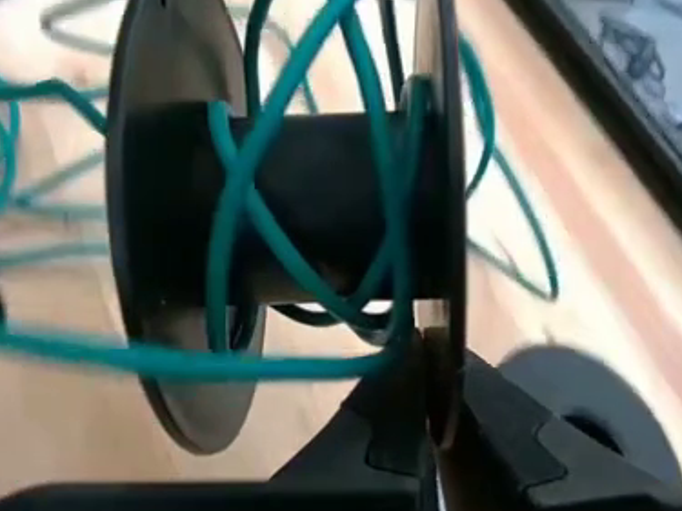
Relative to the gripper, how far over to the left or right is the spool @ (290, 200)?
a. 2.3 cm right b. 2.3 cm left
b
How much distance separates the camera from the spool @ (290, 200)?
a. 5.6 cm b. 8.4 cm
b
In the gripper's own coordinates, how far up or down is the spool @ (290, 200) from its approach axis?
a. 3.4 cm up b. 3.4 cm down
a
